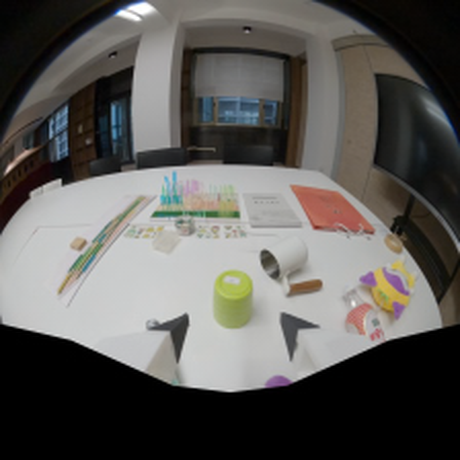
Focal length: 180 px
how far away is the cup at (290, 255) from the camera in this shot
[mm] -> about 347 millimetres
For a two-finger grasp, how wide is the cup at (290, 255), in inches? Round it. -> about 3 inches
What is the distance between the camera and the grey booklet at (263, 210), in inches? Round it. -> about 24 inches
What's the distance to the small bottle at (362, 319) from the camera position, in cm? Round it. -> about 22 centimetres
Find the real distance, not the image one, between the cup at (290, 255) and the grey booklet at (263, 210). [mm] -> about 288 millimetres
